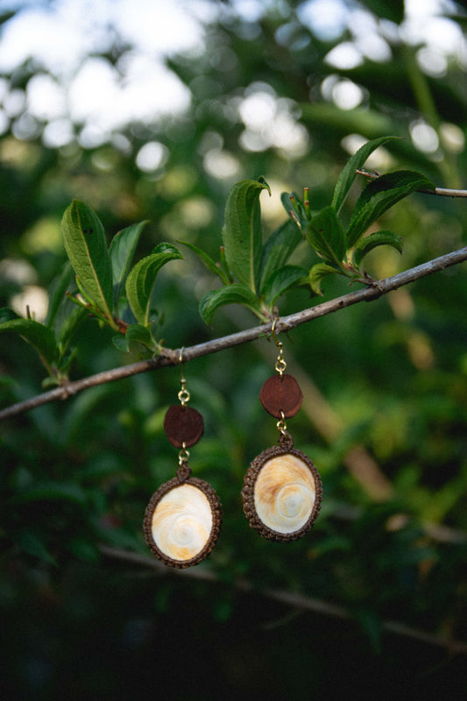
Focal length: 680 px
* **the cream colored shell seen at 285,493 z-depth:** 21.1 cm.
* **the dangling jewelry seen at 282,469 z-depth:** 21.5 cm.
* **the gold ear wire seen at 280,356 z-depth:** 22.8 cm.
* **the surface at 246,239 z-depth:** 21.4 cm.
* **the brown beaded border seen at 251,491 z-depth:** 21.0 cm.
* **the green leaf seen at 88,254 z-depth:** 20.8 cm.
